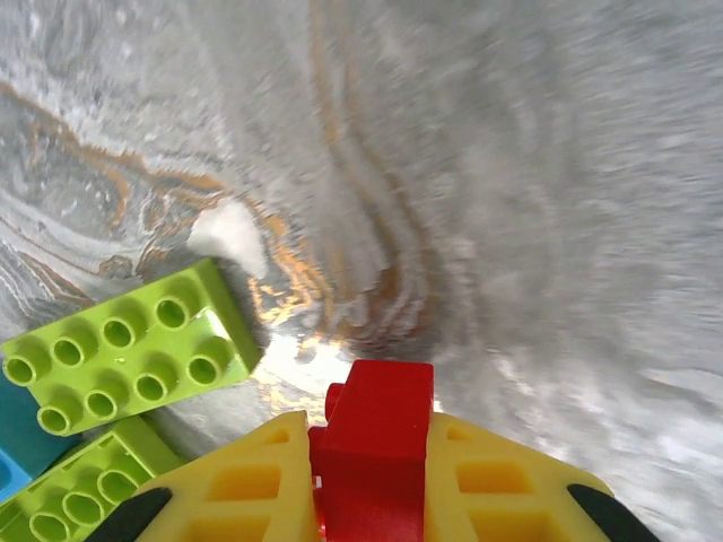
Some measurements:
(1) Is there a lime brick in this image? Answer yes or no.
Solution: yes
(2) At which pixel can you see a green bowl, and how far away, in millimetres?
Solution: no green bowl in this image
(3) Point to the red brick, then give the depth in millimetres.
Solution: (x=381, y=429), 80 mm
